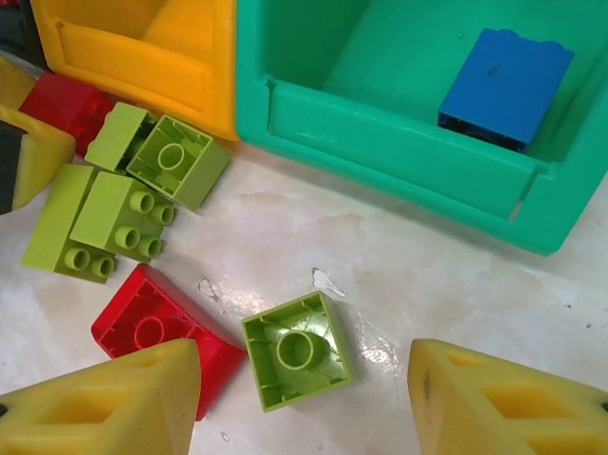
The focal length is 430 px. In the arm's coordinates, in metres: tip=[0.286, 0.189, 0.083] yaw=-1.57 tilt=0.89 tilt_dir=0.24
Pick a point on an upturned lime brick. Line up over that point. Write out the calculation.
Upturned lime brick: pixel (296, 350)
Going straight down, the gripper lands at: (349, 367)
Error right in the image ~ -0.020 m
Error up in the image ~ 0.006 m
Image right, in the arm's axes = (cos(yaw), sin(yaw)) = (cos(-1.57), sin(-1.57)) = (0.001, -1.000)
Image up, in the arm's axes = (-sin(yaw), cos(yaw)) = (1.000, 0.001)
Move = error right * image right + error up * image up = -0.020 * (0.001, -1.000) + 0.006 * (1.000, 0.001) = (0.006, 0.020) m
New position = tip + move = (0.286, 0.189) + (0.006, 0.020) = (0.292, 0.209) m
Length of the move = sqrt(0.006**2 + 0.020**2) = 0.021 m
Already lined up (within 0.02 m)? 0.021 >= 0.02, so no
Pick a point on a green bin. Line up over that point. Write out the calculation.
Green bin: pixel (388, 147)
Going straight down, the gripper lands at: (349, 367)
Error right in the image ~ 0.020 m
Error up in the image ~ 0.067 m
Image right, in the arm's axes = (cos(yaw), sin(yaw)) = (cos(-1.57), sin(-1.57)) = (0.001, -1.000)
Image up, in the arm's axes = (-sin(yaw), cos(yaw)) = (1.000, 0.001)
Move = error right * image right + error up * image up = 0.020 * (0.001, -1.000) + 0.067 * (1.000, 0.001) = (0.067, -0.020) m
New position = tip + move = (0.286, 0.189) + (0.067, -0.020) = (0.353, 0.169) m
Length of the move = sqrt(0.067**2 + (-0.020)**2) = 0.070 m
Already lined up (within 0.02 m)? 0.070 >= 0.02, so no
